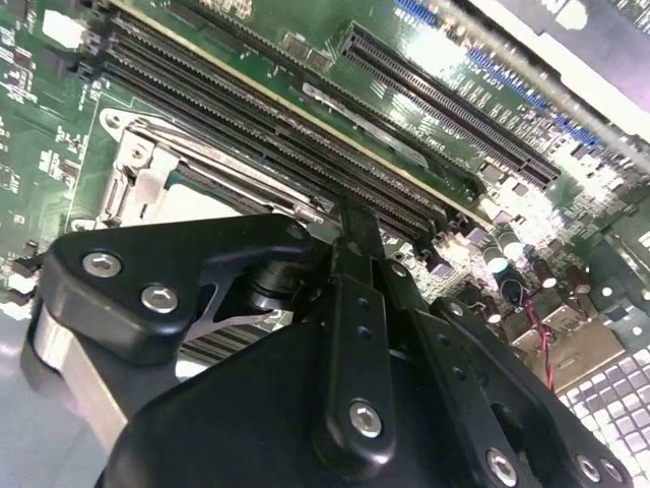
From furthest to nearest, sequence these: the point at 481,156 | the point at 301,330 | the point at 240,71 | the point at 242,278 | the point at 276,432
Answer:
the point at 481,156 → the point at 240,71 → the point at 242,278 → the point at 301,330 → the point at 276,432

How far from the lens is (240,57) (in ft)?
0.43

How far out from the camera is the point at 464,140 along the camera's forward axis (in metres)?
0.15

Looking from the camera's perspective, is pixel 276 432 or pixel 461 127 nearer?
pixel 276 432

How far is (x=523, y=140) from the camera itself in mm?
147

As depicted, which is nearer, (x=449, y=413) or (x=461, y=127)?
(x=449, y=413)

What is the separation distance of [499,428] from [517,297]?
11.3 cm

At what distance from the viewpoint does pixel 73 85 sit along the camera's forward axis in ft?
0.47

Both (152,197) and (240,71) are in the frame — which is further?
(152,197)

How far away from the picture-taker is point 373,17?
12.6cm

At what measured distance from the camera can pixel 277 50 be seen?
132 mm

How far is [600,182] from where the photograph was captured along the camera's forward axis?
0.514 feet

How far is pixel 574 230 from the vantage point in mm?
170

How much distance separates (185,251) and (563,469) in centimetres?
8.6

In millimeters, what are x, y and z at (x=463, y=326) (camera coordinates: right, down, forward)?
(38, 23, 110)

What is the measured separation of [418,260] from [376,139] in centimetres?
5.9

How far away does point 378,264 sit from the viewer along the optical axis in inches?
5.19

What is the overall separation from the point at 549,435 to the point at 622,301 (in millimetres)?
112

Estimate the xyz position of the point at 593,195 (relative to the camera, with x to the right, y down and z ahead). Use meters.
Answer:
(0.109, -0.019, 0.160)

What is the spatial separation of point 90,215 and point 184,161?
5.7 centimetres

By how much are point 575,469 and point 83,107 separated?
0.586 feet

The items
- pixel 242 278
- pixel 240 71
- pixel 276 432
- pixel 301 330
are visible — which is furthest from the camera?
pixel 240 71

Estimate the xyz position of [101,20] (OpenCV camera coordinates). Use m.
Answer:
(-0.067, -0.067, 0.120)
